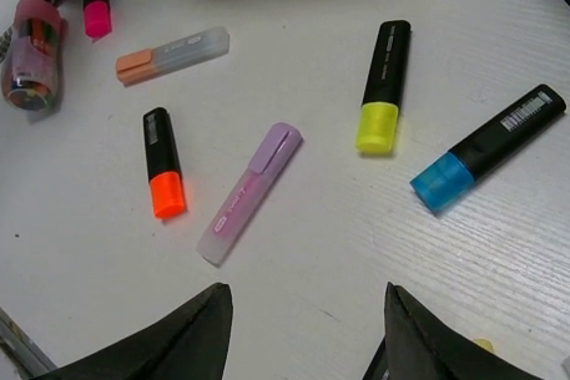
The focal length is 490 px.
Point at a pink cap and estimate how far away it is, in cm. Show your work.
Position in the image: (96, 13)
Edge pixels: (94, 0), (99, 37)
Size in the image = sqrt((99 - 94)^2 + (37 - 0)^2) = 37 px
Real size: about 4.0 cm
Depth = focal length * real size / size in the image = 490 * 4.0 / 37 = 53.0 cm
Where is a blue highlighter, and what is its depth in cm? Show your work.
Position in the image: (515, 127)
Edge pixels: (422, 199), (556, 93)
Size in the image = sqrt((556 - 422)^2 + (199 - 93)^2) = 171 px
Real size: about 10.5 cm
Depth = focal length * real size / size in the image = 490 * 10.5 / 171 = 30.1 cm
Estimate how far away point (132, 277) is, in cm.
39.8
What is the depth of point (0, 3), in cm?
60.5
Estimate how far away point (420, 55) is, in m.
0.36
